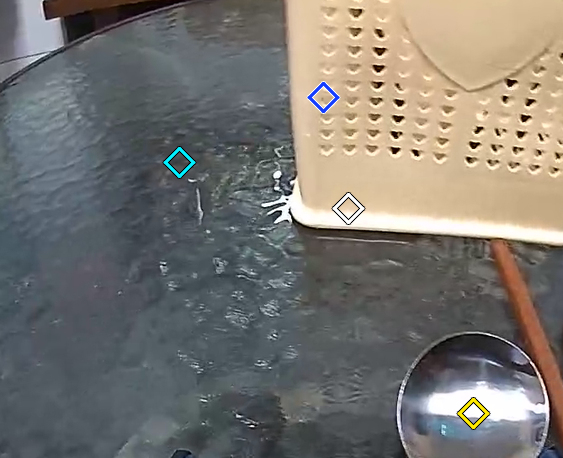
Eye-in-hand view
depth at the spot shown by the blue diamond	0.188 metres
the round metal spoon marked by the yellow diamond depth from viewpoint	0.133 metres
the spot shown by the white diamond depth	0.222 metres
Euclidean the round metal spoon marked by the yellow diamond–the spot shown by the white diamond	0.111 metres
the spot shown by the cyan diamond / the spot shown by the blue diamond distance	0.118 metres
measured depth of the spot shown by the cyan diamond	0.282 metres
